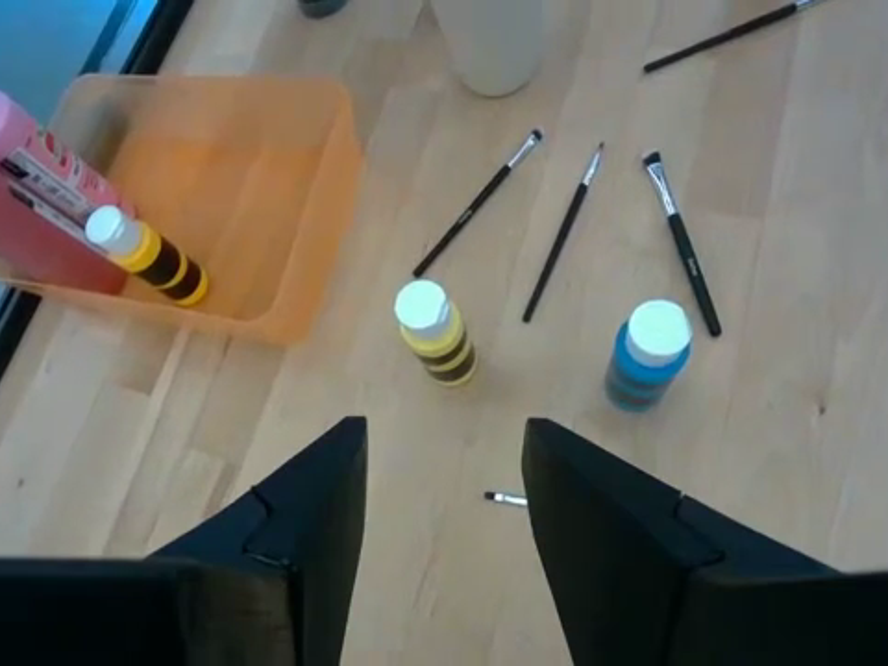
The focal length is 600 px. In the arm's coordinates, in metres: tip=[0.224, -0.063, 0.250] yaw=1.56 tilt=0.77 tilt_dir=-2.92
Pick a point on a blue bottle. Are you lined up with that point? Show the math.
Blue bottle: at (652, 348)
Going straight down, the gripper lands at: (505, 541)
Offset right in the image ≈ 0.074 m
Offset up in the image ≈ 0.074 m
Image right, in the arm's axes = (cos(yaw), sin(yaw)) = (cos(1.56), sin(1.56)) = (0.011, 1.000)
Image up, in the arm's axes = (-sin(yaw), cos(yaw)) = (-1.000, 0.011)
Move = offset right · image right + offset up · image up = 0.074 · (0.011, 1.000) + 0.074 · (-1.000, 0.011) = (-0.073, 0.075) m
New position = tip + move = (0.224, -0.063) + (-0.073, 0.075) = (0.151, 0.012) m
Distance to move = √((-0.073)² + 0.075²) = 0.105 m
Lined up (within 0.02 m)? 0.105 ≥ 0.02, so no
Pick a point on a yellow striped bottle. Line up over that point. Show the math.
Yellow striped bottle: at (433, 333)
Going straight down, the gripper lands at: (505, 541)
Offset right in the image ≈ -0.025 m
Offset up in the image ≈ 0.096 m
Image right, in the arm's axes = (cos(yaw), sin(yaw)) = (cos(1.56), sin(1.56)) = (0.011, 1.000)
Image up, in the arm's axes = (-sin(yaw), cos(yaw)) = (-1.000, 0.011)
Move = offset right · image right + offset up · image up = -0.025 · (0.011, 1.000) + 0.096 · (-1.000, 0.011) = (-0.096, -0.024) m
New position = tip + move = (0.224, -0.063) + (-0.096, -0.024) = (0.128, -0.087) m
Distance to move = √((-0.096)² + (-0.024)²) = 0.099 m
Lined up to begin with (within 0.02 m)? 0.099 ≥ 0.02, so no
